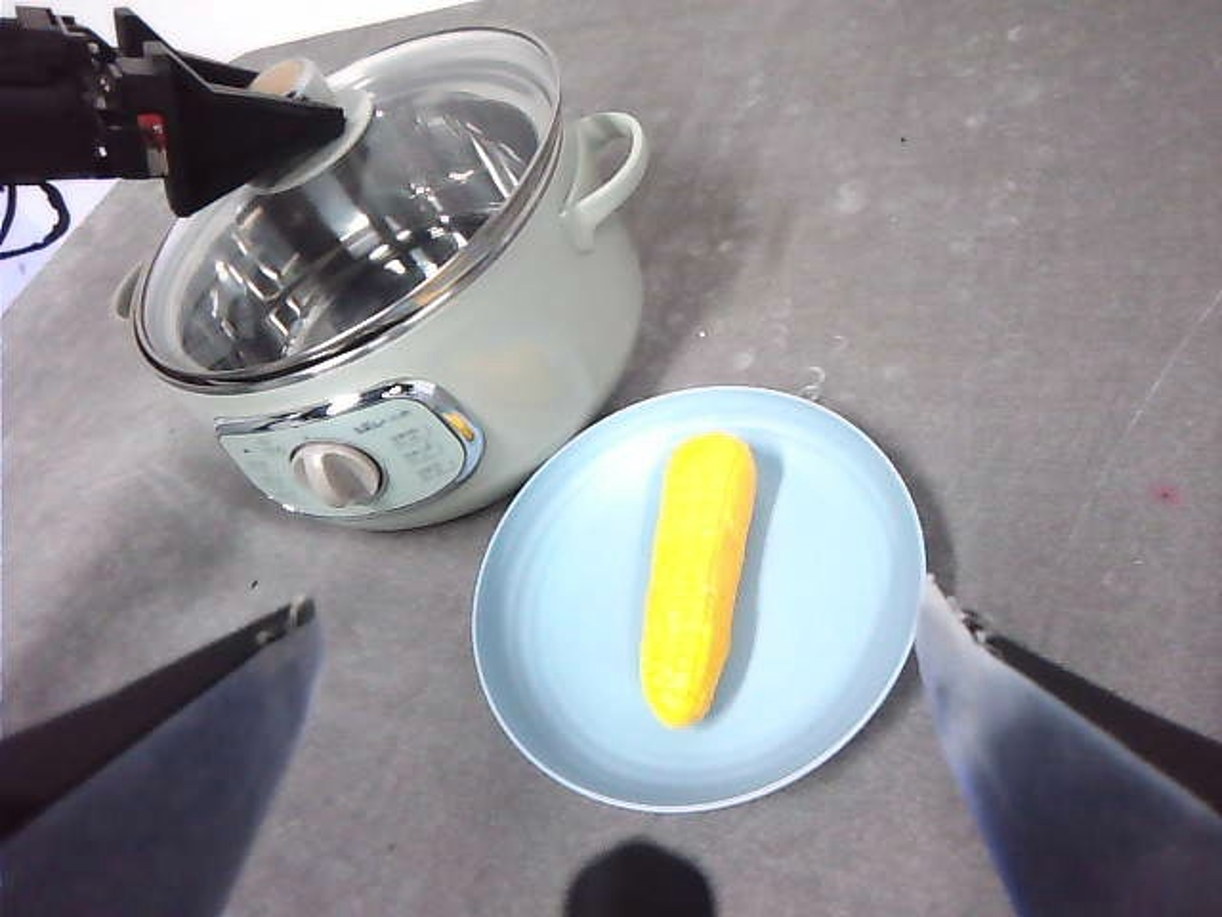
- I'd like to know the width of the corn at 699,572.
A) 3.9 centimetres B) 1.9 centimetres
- A) 3.9 centimetres
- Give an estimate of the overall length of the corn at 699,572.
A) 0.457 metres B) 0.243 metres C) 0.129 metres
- C) 0.129 metres
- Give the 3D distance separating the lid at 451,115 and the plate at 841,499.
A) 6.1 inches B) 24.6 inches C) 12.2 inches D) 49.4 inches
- C) 12.2 inches
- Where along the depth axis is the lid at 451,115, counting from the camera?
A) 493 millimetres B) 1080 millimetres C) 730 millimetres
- A) 493 millimetres
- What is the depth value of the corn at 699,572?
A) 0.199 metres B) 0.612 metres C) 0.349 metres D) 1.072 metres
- C) 0.349 metres
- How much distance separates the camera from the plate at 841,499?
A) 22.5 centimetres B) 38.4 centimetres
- B) 38.4 centimetres
